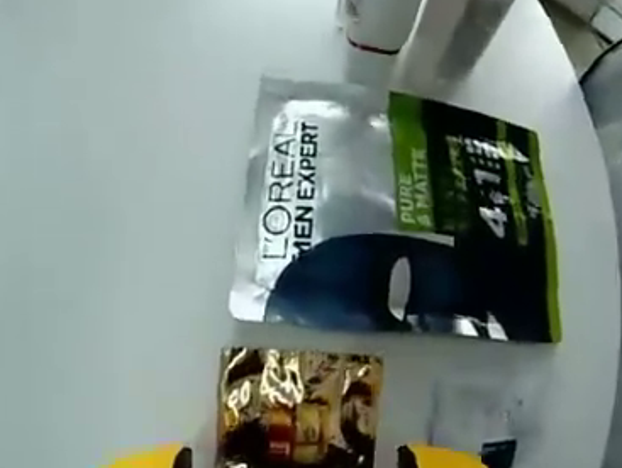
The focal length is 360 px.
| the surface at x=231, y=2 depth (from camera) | 196 mm |
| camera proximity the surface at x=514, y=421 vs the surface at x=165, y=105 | The surface at x=514, y=421 |
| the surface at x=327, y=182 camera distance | 152 mm |
